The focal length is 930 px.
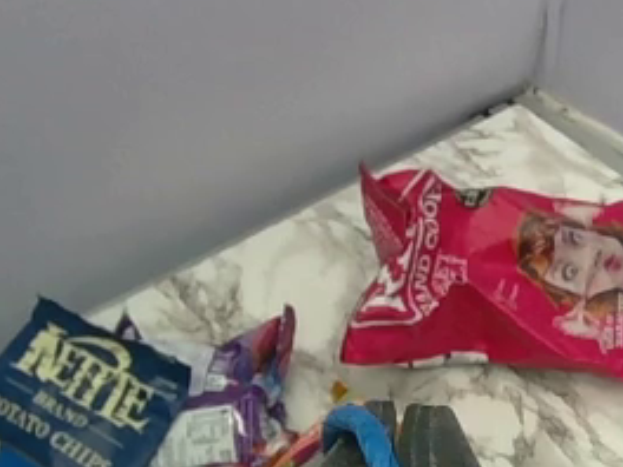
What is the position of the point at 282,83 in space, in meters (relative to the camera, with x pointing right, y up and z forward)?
(-0.021, 0.117, 0.757)

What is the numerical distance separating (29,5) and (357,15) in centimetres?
25.1

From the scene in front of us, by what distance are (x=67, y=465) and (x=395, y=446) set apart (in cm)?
52.1

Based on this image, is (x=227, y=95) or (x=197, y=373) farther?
(x=227, y=95)

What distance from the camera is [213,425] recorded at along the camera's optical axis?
0.59m

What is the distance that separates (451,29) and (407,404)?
0.35 m

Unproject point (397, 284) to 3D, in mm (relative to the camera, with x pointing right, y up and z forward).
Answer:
(57, -34, 608)

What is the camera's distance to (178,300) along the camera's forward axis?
73.7 cm

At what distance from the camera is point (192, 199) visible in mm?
772

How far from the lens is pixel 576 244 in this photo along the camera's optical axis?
0.65m

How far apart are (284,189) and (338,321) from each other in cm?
16.4

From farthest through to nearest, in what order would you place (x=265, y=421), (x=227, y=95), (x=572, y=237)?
(x=227, y=95) > (x=572, y=237) > (x=265, y=421)

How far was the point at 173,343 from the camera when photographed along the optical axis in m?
0.70

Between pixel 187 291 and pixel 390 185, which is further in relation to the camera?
pixel 187 291

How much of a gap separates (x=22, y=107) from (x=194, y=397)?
0.23 metres

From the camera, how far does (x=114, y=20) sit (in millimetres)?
663

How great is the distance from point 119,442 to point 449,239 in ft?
0.83

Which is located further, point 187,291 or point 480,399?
point 187,291

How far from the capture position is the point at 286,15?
725mm

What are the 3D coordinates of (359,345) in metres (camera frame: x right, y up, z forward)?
(0.032, -0.072, 0.595)

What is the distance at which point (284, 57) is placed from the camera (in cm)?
74.6

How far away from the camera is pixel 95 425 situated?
608 mm

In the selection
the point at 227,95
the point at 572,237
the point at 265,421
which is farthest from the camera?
the point at 227,95
